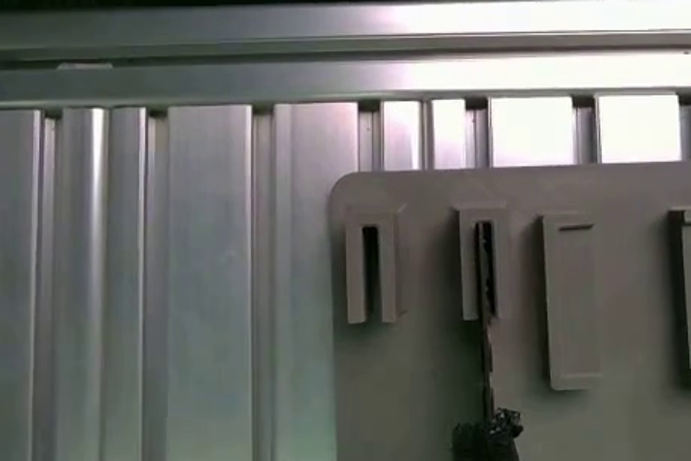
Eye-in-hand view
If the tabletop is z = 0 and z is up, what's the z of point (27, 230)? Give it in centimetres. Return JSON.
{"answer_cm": 0.0}

